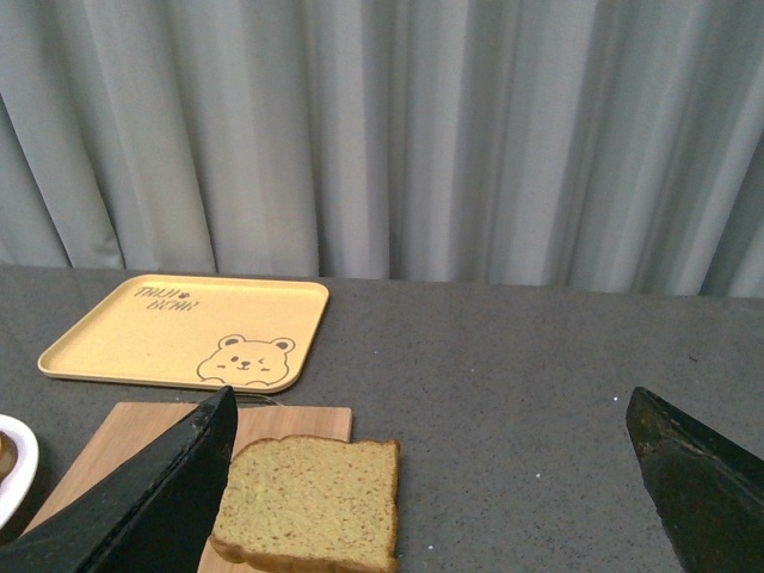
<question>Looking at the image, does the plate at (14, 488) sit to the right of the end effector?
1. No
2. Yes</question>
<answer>1</answer>
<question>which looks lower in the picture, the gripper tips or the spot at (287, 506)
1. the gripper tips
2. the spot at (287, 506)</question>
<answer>2</answer>
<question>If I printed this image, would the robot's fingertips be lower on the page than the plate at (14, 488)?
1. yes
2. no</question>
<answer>2</answer>
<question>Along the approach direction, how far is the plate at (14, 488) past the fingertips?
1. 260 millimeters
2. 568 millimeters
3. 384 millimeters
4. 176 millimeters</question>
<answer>4</answer>
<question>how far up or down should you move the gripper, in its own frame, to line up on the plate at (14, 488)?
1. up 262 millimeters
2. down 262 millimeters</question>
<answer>2</answer>
